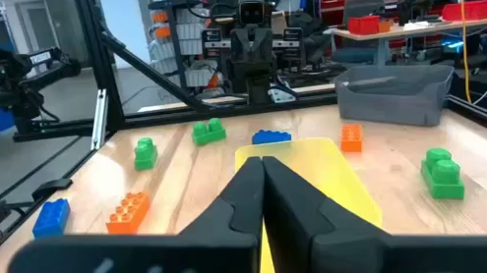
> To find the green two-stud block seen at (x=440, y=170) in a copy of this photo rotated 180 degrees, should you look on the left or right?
left
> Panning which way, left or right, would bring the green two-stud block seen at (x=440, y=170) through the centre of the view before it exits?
right
